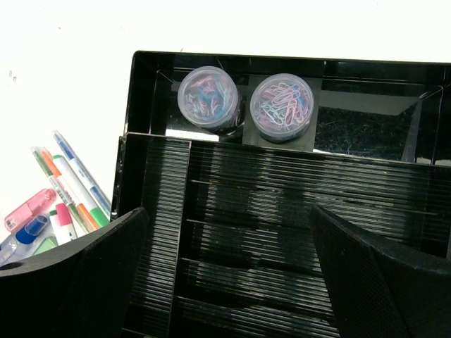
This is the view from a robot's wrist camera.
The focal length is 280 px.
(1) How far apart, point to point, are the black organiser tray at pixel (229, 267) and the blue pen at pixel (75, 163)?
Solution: 24.3 cm
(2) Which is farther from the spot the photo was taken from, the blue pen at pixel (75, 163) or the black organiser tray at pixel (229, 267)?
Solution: the blue pen
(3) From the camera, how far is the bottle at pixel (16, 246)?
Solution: 36.2 cm
